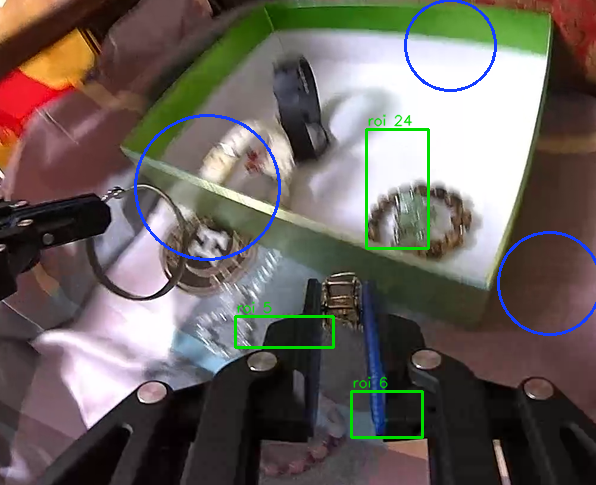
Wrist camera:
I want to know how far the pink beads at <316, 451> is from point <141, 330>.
~6.2 inches
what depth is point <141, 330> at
~10.1 inches
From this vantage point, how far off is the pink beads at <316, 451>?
~7.0 inches
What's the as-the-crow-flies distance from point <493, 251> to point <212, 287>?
~7.4 inches
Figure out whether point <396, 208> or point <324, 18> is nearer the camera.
point <396, 208>
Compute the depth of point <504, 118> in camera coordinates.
~9.0 inches
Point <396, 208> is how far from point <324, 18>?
~8.0 inches
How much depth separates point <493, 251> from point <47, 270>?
~3.8 inches
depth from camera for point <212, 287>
~10.2 inches
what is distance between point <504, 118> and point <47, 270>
~16.4 inches
